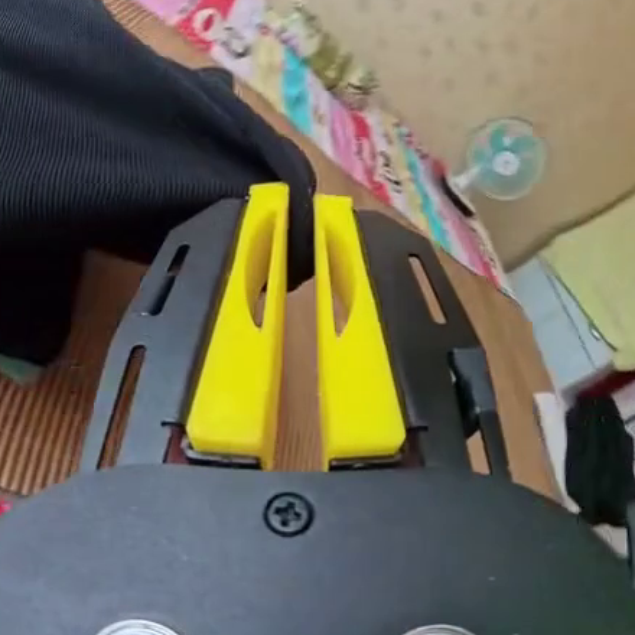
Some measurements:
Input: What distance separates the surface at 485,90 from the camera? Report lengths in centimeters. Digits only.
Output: 143.2
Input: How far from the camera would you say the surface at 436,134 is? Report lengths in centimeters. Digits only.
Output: 160.8
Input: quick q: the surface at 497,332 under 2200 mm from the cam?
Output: Yes.
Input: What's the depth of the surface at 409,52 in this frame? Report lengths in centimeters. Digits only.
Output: 131.2
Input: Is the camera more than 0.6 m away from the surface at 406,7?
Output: Yes.
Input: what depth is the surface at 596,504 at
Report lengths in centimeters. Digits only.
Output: 85.7
